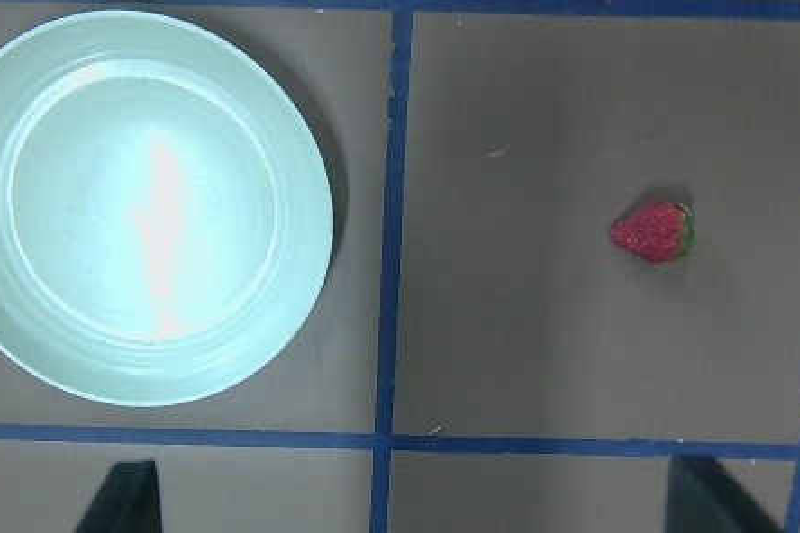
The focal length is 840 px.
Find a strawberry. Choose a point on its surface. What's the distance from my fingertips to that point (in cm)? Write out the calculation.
Where the fingertips would meet: at (411, 475), depth ~ 15.9 cm
Strawberry: at (654, 233), depth ~ 41.1 cm
Ahead = object depth - fingertip depth = 41.1 - 15.9 = 25.2 cm
Right of the fingertips ~ 13.7 cm
Down from the fingertips ~ -5.7 cm
Distance = sqrt(ahead**2 + right**2 + down**2) = sqrt(25.2**2 + 13.7**2 + (-5.7)**2) = 29.2 cm
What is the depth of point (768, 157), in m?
0.43
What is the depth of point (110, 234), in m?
0.43
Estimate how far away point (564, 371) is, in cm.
45.8
